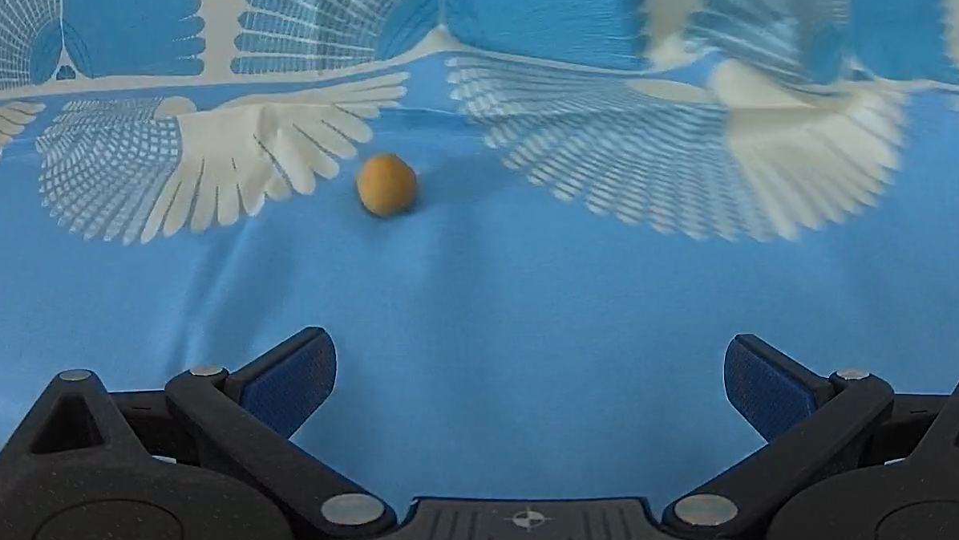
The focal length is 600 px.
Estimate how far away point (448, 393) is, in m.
0.187
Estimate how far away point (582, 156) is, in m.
0.286
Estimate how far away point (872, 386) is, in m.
0.082
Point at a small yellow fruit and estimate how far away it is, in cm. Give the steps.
Position in the image: (387, 183)
Opposite edges: (377, 155), (396, 214)
Size in pixels = sqrt((396 - 377)**2 + (214 - 155)**2) = 62 px
Real size ~ 2.7 cm
Depth = focal length * real size / size in pixels = 600 * 2.7 / 62 = 26.1 cm
